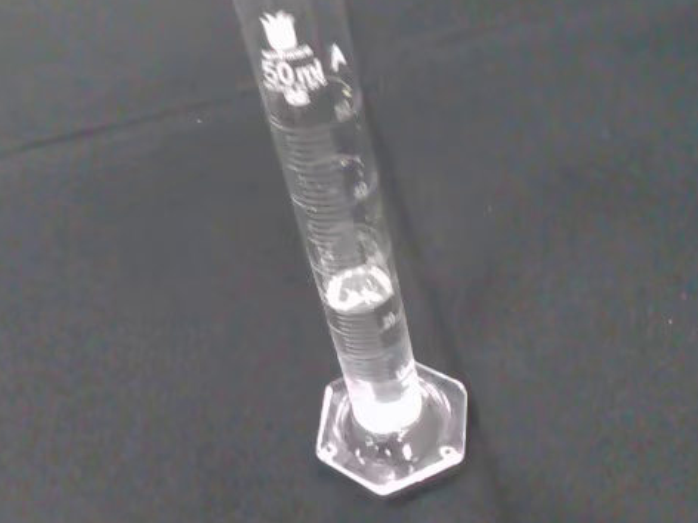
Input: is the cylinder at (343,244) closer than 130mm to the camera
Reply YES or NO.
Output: NO.
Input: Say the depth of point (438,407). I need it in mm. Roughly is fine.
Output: Somewhere near 345mm.
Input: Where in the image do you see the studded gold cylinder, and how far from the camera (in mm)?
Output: I don't see a studded gold cylinder.
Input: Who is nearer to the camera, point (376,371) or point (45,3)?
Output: Point (376,371), I think.
